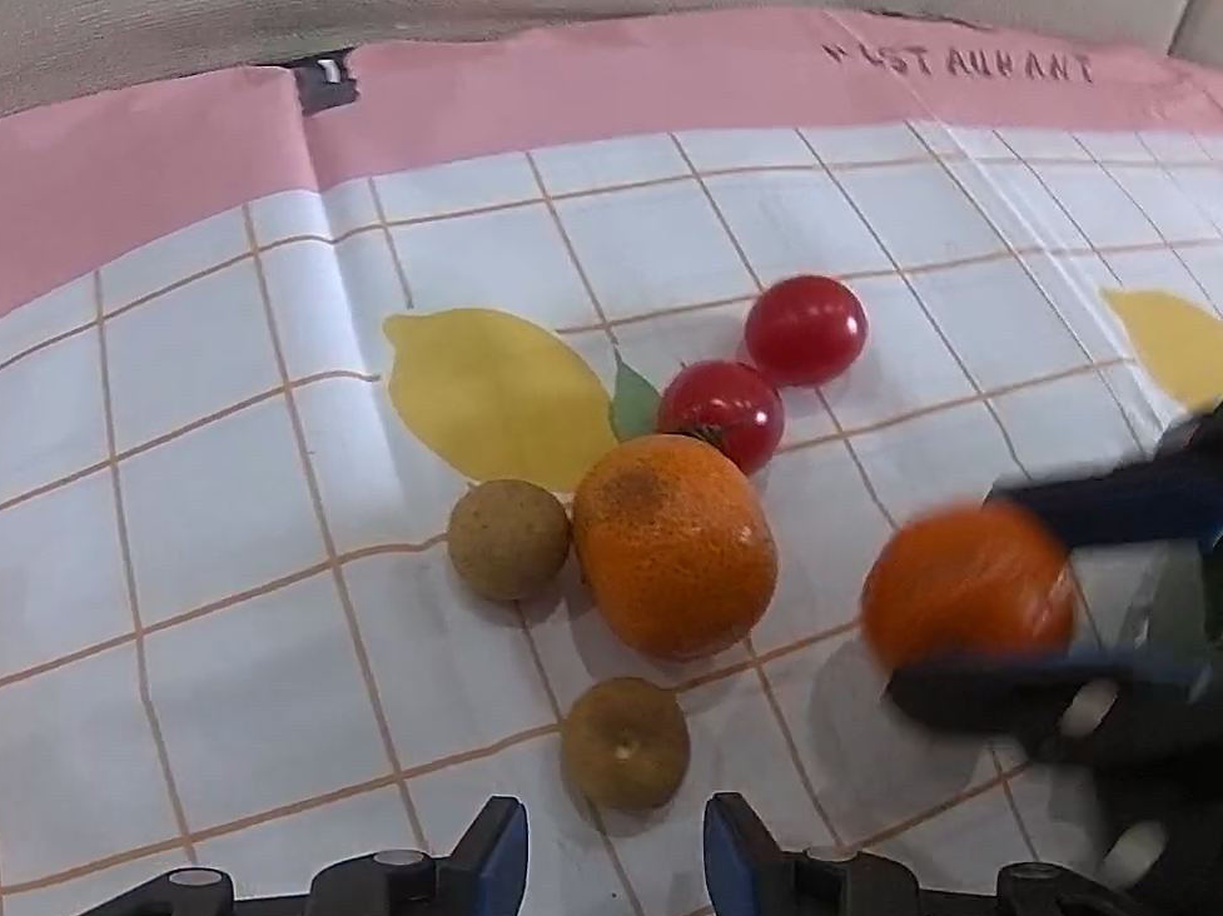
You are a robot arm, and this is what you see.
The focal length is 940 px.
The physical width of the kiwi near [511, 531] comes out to twenty-six millimetres.
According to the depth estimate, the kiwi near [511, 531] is one hundred ninety-two millimetres from the camera.
